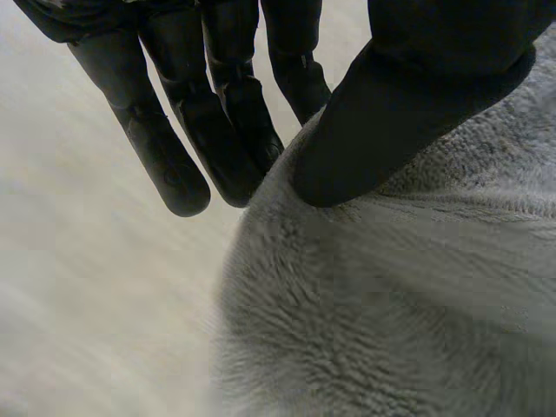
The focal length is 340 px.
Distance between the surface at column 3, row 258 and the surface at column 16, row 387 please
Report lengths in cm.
approx 18.7 cm
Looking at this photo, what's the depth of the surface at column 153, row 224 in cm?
The surface at column 153, row 224 sits about 52.7 cm away.
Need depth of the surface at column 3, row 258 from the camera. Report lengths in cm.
The camera is 46.5 cm from the surface at column 3, row 258.
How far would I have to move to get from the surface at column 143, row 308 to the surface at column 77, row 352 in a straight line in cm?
Roughly 10.9 cm in a straight line.
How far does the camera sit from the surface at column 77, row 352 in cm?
Maybe 50.4 cm.
